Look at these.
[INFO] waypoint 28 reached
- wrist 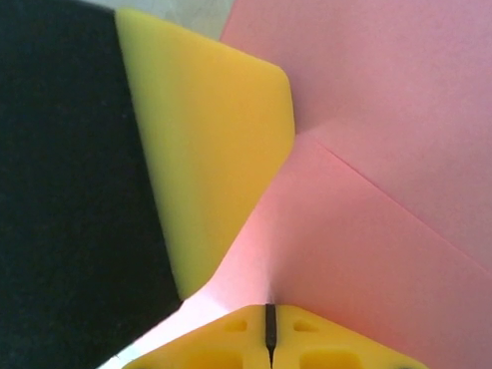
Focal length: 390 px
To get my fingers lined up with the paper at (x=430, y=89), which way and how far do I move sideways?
1.0 in right
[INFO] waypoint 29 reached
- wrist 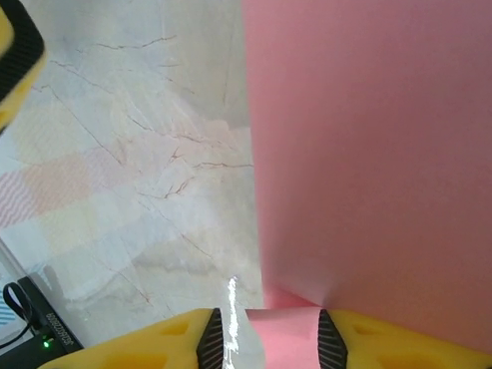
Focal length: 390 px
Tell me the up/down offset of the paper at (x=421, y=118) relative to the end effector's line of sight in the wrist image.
2.1 in up
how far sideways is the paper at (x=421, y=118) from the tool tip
0.9 in right
